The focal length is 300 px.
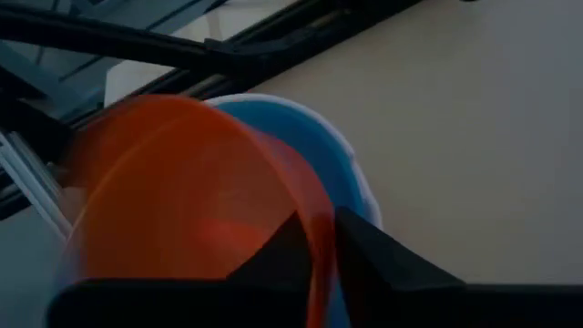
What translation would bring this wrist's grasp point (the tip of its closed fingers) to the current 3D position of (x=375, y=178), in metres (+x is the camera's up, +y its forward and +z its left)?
(0.009, 0.116, -0.053)

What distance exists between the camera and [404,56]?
266 millimetres

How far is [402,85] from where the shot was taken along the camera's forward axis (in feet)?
0.833

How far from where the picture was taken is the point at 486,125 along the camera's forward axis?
21.3cm

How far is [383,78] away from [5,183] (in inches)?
18.40

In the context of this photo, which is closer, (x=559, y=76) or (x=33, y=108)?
(x=559, y=76)

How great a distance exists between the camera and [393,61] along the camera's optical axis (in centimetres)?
26.8

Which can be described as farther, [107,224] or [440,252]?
[440,252]

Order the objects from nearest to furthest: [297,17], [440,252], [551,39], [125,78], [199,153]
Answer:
[199,153]
[440,252]
[551,39]
[297,17]
[125,78]

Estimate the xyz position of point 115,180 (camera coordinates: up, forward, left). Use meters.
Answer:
(-0.007, 0.124, 0.075)

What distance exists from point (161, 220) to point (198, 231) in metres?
0.017

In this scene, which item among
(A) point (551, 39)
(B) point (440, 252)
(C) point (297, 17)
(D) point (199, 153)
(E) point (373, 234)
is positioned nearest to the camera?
(E) point (373, 234)

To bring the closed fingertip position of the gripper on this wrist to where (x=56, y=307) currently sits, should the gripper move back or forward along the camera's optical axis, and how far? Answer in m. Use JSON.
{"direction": "back", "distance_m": 0.073}

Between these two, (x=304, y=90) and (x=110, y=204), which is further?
(x=304, y=90)

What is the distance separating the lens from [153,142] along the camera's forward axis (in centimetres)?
12.3

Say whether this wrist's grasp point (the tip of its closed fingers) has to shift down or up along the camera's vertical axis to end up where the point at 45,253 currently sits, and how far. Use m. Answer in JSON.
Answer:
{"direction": "down", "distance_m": 0.079}

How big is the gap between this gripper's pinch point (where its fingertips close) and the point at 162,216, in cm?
6.9

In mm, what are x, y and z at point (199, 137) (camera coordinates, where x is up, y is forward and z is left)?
(11, 119, 37)

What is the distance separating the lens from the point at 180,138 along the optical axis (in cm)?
12.1

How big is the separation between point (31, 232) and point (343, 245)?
41.9 centimetres

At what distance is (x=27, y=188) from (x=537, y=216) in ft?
1.264

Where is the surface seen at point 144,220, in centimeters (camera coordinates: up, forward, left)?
(-2.3, 12.6, 6.3)

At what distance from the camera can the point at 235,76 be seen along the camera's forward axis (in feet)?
0.979

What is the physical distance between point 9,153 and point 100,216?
0.206 meters

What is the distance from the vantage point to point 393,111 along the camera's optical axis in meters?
0.245

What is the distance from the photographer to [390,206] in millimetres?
212

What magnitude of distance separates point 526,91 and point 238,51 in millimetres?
240
